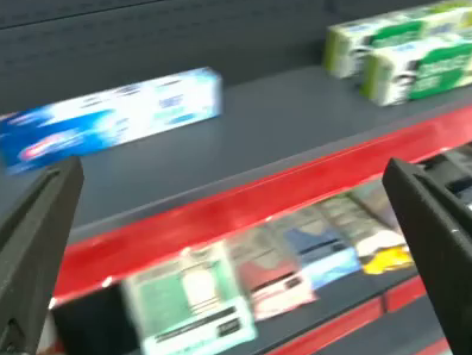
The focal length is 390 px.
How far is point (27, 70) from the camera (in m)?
0.50
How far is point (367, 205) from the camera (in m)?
0.83
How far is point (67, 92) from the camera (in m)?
0.48
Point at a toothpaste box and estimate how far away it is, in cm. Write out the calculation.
Pixel: (92, 122)
Endpoints: (100, 92), (113, 145)
Apparent span = sqrt((113 - 100)**2 + (145 - 92)**2) = 55 px
Actual span ~ 5.0 cm
Depth = focal length * actual span / apparent span = 390 * 5.0 / 55 = 35.5 cm
